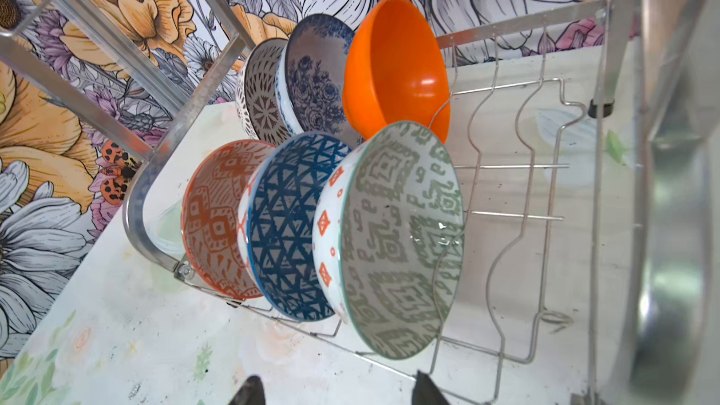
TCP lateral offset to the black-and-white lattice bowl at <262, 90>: left 6.4 cm
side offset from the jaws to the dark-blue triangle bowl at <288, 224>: left 2.6 cm
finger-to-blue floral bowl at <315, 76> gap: 27.5 cm
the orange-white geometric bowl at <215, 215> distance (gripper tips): 20.1 cm
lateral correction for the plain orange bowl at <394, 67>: right
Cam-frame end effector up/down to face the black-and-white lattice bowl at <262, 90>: up
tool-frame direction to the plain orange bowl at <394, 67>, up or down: up
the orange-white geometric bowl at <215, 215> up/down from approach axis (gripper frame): down 2.5 cm
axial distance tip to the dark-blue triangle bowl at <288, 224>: 9.3 cm
